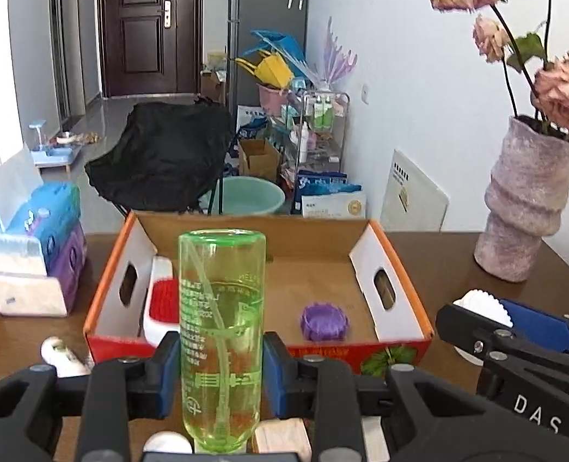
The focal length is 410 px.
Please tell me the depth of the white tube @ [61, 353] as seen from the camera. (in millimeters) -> 353
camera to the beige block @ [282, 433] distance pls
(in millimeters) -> 312
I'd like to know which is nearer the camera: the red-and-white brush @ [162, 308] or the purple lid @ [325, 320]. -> red-and-white brush
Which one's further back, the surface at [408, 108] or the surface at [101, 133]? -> surface at [101, 133]
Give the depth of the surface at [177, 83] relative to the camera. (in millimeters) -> 4425
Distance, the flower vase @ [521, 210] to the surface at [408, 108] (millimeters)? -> 1047
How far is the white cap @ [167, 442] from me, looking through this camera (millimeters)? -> 306
